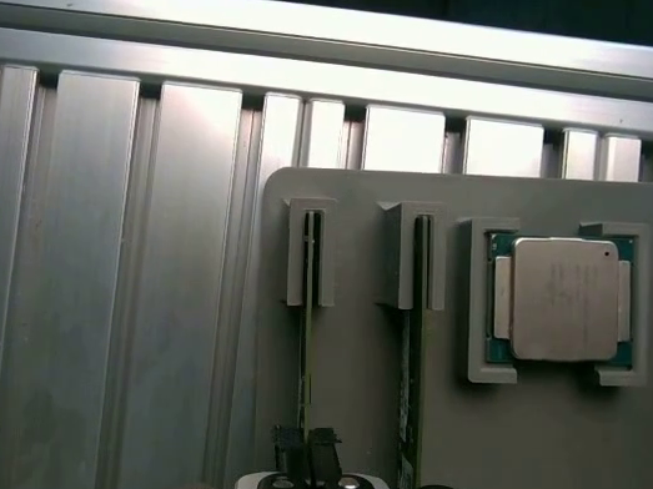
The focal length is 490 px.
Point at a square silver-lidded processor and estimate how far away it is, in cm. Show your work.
Pixel: (563, 276)
Opposite edges: (564, 361), (566, 239)
Apparent span = sqrt((566 - 564)^2 + (361 - 239)^2) = 122 px
Actual span ≈ 4.2 cm
Depth = focal length * actual span / apparent span = 490 * 4.2 / 122 = 16.9 cm
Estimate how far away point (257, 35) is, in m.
0.190
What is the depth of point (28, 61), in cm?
18.8
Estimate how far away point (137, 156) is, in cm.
19.0
